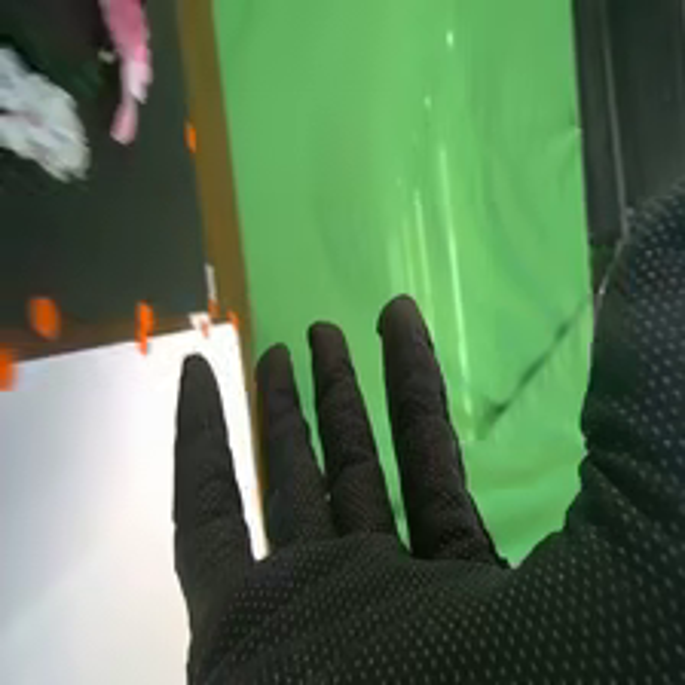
Operator: Find out if the spot at pixel (185, 240) is farther than 0.2 metres from the camera
Robot: Yes.
Operator: From the camera's point of view, is the spot at pixel (512, 90) more than 0.5 metres away?
Robot: Yes.
Operator: Quick one: the spot at pixel (512, 307) nearer the lens than the spot at pixel (166, 591)?
Robot: No.
Operator: Need the camera-distance difference: the spot at pixel (356, 44) minus the spot at pixel (47, 212). (Unit: meters) Tell me briefly.
Robot: Around 1.0 metres, I think.
Operator: Depth to the spot at pixel (530, 133), please. (Unit: meters) Tell me briefly.
Robot: Estimated at 1.3 metres.
Operator: Q: distance between the spot at pixel (530, 133) and the spot at pixel (185, 240)? (Unit: meters) Tell me briefly.
Robot: 1.4 metres
